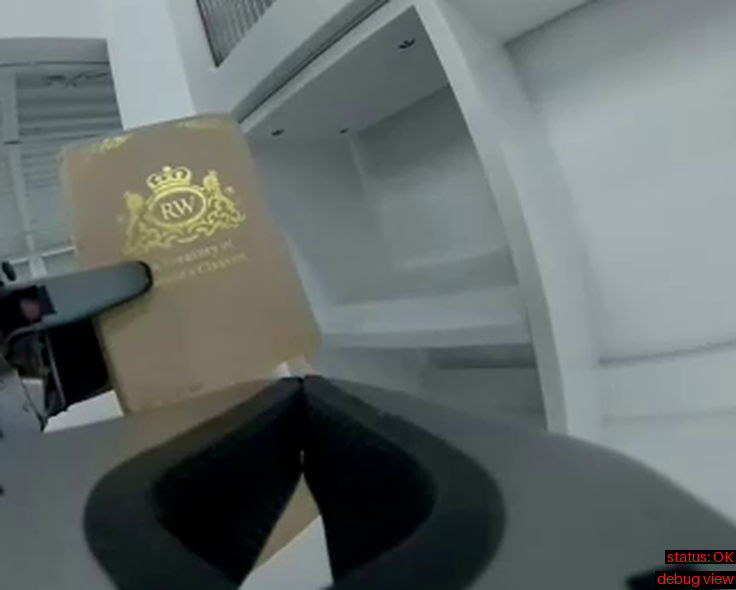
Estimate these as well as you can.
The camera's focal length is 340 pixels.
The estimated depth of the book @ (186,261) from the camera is 23 centimeters.
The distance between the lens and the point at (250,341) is 25 centimeters.
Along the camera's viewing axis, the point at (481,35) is 25 centimeters out.
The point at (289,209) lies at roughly 40 centimeters from the camera.
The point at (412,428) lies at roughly 9 centimeters from the camera.
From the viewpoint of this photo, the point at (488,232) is 45 centimeters away.
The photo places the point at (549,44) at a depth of 32 centimeters.
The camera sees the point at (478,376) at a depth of 55 centimeters.
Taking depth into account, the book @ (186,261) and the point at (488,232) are 37 centimeters apart.
